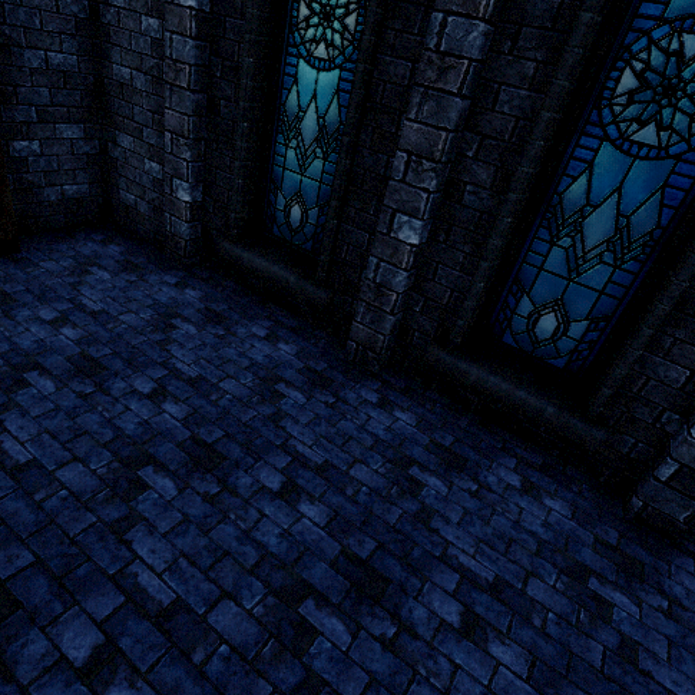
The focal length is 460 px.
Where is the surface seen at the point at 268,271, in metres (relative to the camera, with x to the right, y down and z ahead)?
(-0.94, -0.89, 5.40)

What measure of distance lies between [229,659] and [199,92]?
5.31 meters

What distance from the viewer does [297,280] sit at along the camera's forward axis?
17.1ft

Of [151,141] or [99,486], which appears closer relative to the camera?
[99,486]

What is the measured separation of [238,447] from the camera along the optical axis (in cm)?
367

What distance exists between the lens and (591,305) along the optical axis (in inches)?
159

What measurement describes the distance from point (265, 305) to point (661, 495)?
4420 millimetres

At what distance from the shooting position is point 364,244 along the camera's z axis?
4778mm

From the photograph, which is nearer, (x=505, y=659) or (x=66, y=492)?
(x=505, y=659)

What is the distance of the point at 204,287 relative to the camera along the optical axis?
5755 millimetres

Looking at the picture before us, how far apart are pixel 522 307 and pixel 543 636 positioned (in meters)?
2.68

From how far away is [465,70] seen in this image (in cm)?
348

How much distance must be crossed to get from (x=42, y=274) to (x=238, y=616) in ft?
14.9

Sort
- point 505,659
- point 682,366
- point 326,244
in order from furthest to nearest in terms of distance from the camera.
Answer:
point 326,244
point 682,366
point 505,659

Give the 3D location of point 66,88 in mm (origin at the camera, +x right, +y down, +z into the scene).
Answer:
(-3388, -3115, 5509)

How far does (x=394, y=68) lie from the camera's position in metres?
4.01

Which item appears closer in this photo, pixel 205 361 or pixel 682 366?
pixel 682 366

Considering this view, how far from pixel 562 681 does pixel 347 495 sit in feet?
5.68

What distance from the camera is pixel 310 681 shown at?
242 centimetres

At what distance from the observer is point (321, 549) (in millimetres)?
3082

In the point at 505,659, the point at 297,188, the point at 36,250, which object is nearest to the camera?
the point at 505,659

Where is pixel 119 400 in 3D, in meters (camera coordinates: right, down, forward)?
(-1.93, 0.45, 3.82)

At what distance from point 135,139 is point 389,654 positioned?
6.18 m
